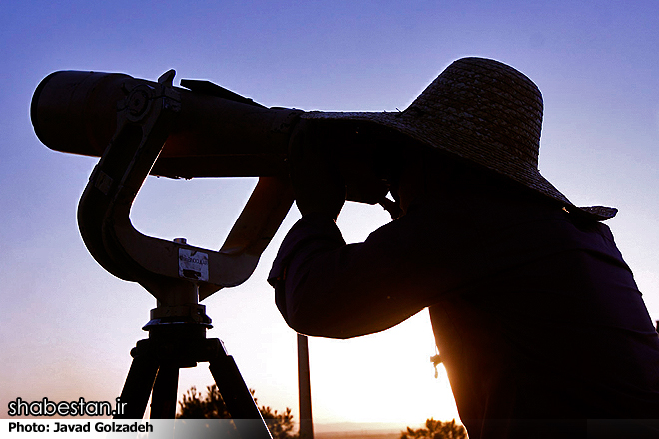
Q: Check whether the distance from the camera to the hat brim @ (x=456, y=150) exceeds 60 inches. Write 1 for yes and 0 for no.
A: 0
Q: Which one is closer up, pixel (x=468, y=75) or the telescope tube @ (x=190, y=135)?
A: Pixel (x=468, y=75).
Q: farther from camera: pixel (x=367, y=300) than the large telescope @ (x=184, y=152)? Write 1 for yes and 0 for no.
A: 0
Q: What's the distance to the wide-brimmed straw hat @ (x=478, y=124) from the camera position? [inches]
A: Approximately 41.3 inches.
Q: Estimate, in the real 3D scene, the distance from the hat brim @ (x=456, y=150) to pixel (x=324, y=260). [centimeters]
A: Approximately 18.8 centimeters.
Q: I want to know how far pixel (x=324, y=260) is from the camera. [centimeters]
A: Approximately 95.4 centimeters.
